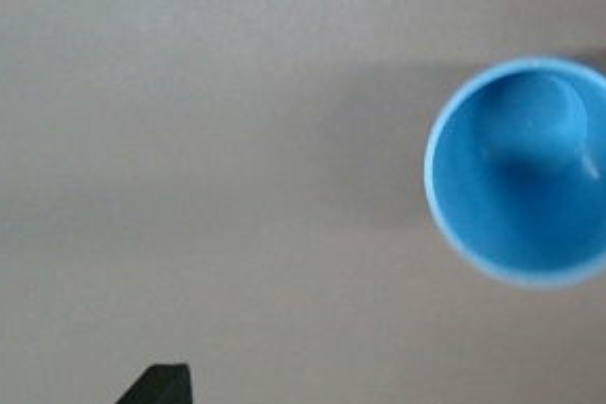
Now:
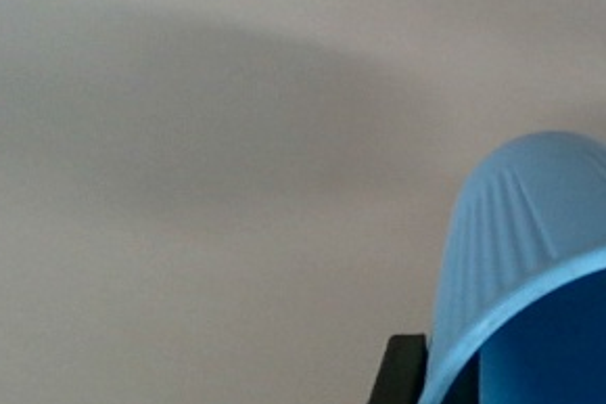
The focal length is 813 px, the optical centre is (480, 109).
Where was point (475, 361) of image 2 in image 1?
on the gripper
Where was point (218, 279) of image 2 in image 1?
out of view
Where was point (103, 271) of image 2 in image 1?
[584, 307]
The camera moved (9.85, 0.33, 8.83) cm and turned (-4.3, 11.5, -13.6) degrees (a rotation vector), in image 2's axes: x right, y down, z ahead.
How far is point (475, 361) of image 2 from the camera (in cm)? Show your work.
In image 1: it moves with the camera, so can't triangulate
Estimated depth ≈ 15.0 cm
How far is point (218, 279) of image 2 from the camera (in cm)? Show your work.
In image 1: out of view, so can't triangulate
Estimated depth ≈ 32.4 cm
